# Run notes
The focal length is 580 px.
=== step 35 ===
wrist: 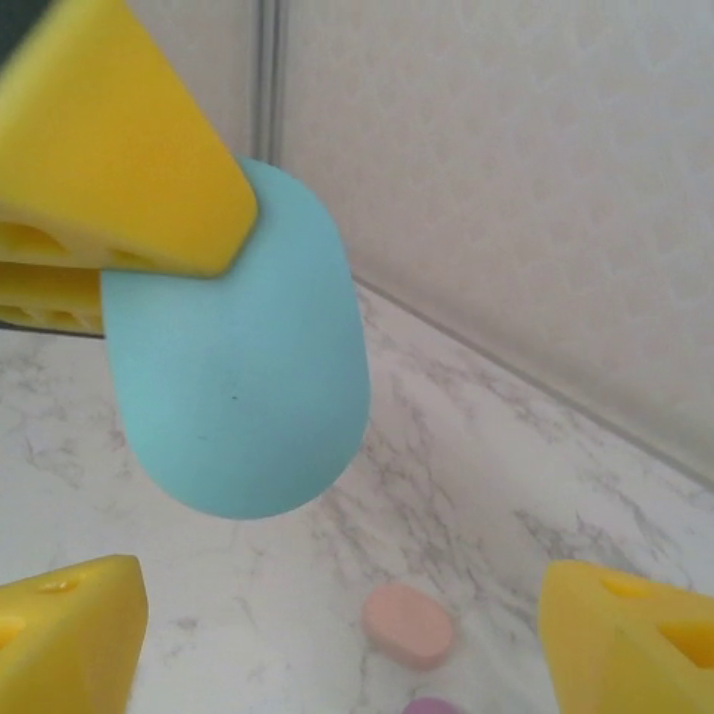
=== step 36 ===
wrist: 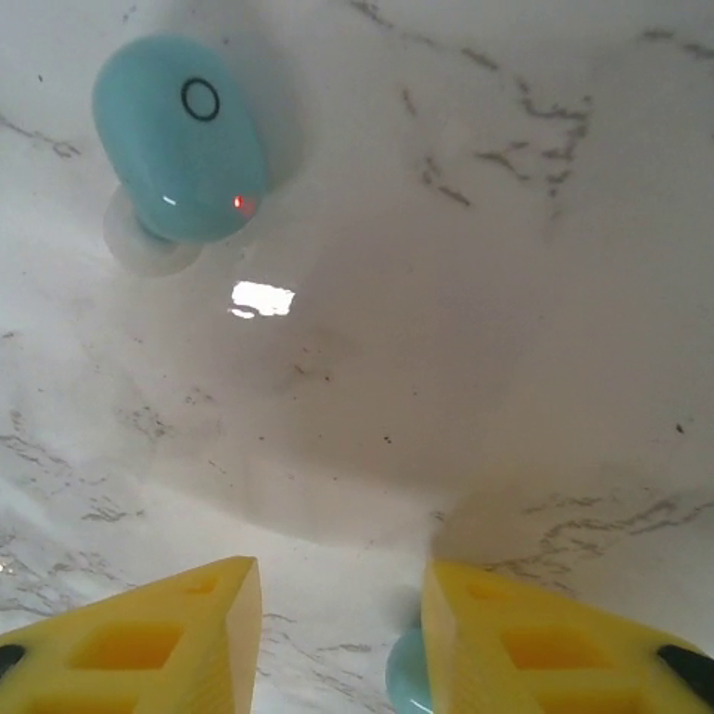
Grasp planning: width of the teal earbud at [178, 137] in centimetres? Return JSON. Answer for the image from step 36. {"answer_cm": 1.5}
